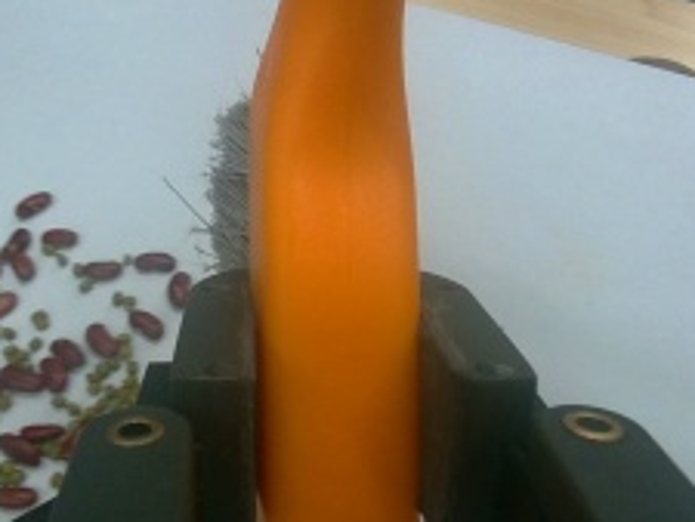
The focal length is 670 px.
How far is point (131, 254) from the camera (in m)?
0.268
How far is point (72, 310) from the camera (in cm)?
25.3
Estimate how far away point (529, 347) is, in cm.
23.3
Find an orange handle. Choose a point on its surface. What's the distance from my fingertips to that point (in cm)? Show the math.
Where the fingertips would meet: pixel (326, 385), depth ~ 11.2 cm
Orange handle: pixel (335, 282), depth ~ 7.5 cm
Ahead = object depth - fingertip depth = 7.5 - 11.2 = -3.7 cm
Right of the fingertips ~ -0.2 cm
Down from the fingertips ~ -1.4 cm
Distance = sqrt(ahead**2 + right**2 + down**2) = sqrt((-3.7)**2 + (-0.2)**2 + (-1.4)**2) = 4.0 cm
